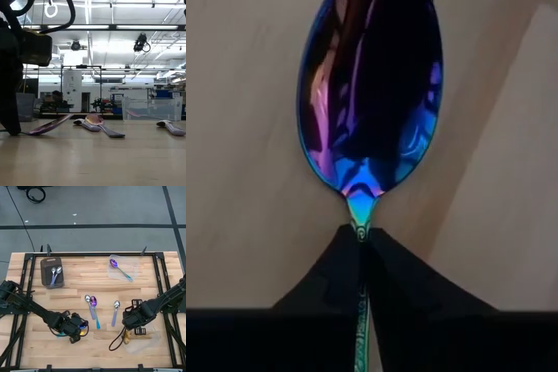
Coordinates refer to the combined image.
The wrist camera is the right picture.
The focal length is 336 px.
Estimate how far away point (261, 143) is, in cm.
9.8
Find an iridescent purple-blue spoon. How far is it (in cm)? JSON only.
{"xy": [369, 98], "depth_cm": 9.6}
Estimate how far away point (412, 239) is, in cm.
10.2
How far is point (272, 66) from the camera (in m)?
0.097
